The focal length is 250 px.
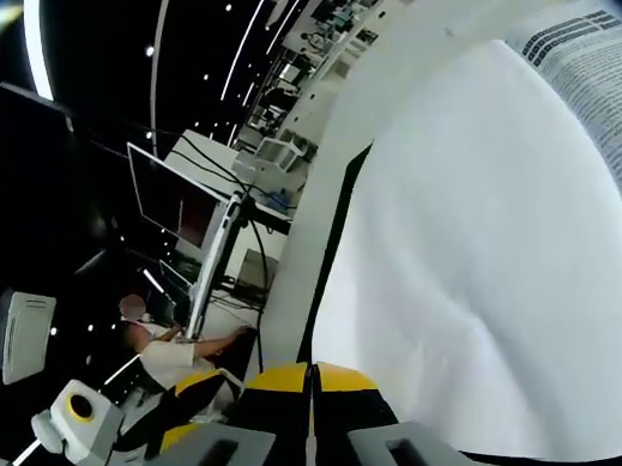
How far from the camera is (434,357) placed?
0.113 m

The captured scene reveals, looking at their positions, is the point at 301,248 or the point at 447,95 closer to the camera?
the point at 447,95

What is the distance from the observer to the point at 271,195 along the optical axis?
3932 millimetres

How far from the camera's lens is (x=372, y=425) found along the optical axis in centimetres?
5.8

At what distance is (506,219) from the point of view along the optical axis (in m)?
0.107

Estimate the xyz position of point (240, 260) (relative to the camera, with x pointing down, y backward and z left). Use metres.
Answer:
(0.213, -1.939, 0.558)

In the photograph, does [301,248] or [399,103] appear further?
[301,248]

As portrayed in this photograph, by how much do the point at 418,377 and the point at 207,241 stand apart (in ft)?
1.940

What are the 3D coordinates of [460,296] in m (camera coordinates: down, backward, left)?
(0.033, -0.117, -0.082)

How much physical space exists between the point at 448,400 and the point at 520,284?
6.5cm

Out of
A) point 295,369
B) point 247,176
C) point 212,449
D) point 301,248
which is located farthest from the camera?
point 247,176

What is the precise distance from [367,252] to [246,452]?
0.196 meters

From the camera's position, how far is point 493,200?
0.120 m

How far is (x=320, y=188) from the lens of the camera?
18.31 inches

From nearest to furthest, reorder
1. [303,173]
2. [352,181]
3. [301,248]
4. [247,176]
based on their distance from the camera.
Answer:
1. [352,181]
2. [301,248]
3. [303,173]
4. [247,176]

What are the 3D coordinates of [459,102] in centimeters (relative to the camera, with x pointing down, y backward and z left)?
(-12.3, -18.1, -13.6)

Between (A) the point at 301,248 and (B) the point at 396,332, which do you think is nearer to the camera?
(B) the point at 396,332

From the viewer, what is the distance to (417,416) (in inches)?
3.93

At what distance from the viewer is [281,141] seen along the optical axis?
9.690 feet

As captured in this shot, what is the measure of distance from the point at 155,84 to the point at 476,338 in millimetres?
3800

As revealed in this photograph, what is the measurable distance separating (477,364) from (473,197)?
101mm

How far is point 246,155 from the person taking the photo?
11.792 feet

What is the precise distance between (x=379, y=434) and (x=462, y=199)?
14.7 centimetres
